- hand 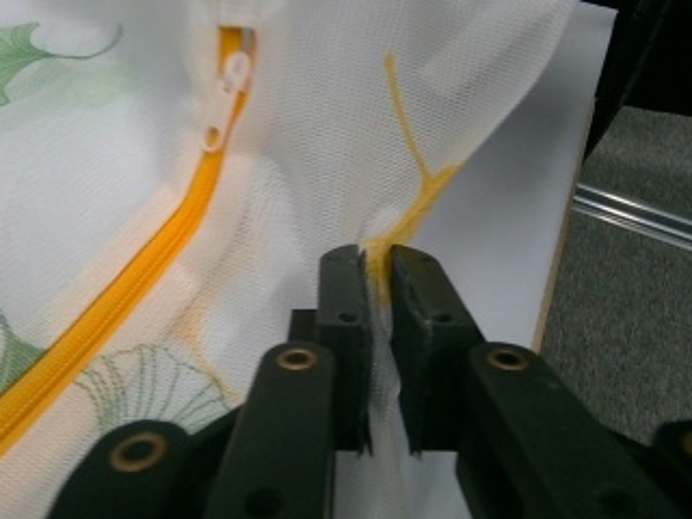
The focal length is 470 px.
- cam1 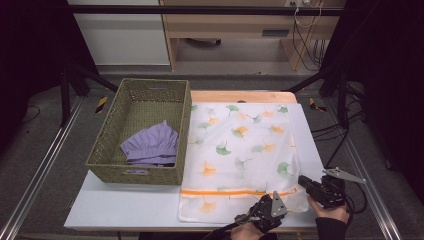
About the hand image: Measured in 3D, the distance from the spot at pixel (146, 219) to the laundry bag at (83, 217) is 2.4 cm.
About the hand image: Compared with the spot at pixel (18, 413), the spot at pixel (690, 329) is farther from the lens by 77.4 cm.
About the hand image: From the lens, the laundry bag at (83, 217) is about 12.2 cm away.
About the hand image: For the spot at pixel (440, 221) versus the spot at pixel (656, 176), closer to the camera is the spot at pixel (440, 221).
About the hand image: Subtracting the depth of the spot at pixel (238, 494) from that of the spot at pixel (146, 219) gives 6.6 cm.
